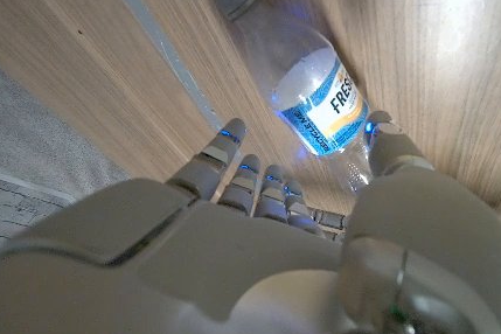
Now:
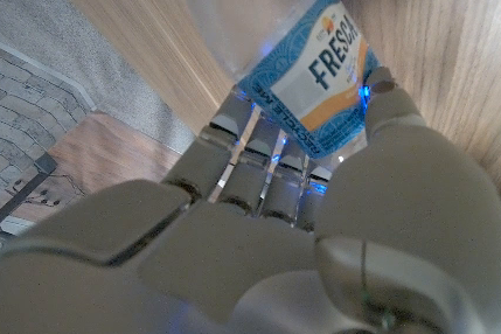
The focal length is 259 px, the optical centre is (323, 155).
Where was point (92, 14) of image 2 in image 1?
[87, 129]
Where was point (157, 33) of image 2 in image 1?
[153, 134]
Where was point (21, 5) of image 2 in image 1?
[18, 135]
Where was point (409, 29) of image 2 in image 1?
[370, 99]
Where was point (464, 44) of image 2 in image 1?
[410, 102]
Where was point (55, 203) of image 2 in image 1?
hidden
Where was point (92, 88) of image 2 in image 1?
[83, 195]
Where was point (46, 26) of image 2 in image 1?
[39, 148]
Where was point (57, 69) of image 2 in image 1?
[49, 185]
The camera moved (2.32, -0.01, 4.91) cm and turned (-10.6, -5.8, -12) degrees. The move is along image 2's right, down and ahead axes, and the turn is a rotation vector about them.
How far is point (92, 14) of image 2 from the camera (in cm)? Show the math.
Match in image 1: (87, 129)
Lens distortion: small, but non-square pixels can throw off triangulation
Depth ≈ 35.6 cm
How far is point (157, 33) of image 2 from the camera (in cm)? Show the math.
Match in image 1: (153, 134)
Lens distortion: small, but non-square pixels can throw off triangulation
Depth ≈ 32.4 cm
